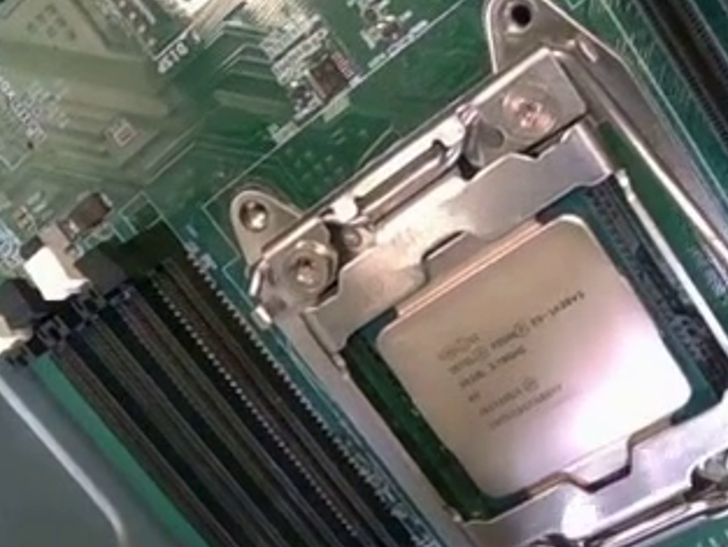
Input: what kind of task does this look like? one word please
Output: assembly
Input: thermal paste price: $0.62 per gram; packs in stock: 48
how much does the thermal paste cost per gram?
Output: $0.62 per gram
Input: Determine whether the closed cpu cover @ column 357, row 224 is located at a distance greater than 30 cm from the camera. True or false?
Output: False.
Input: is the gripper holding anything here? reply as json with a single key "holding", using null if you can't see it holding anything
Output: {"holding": null}
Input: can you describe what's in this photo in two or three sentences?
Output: it's a close-up of a green circuit board with a silver processor sitting in a metal socket frame. a row of long dark slots runs alongside it at the lower left. the frame is fixed with screws, and there are small components and white printed markings on the board.
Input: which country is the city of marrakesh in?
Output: marrakesh is in morocco.
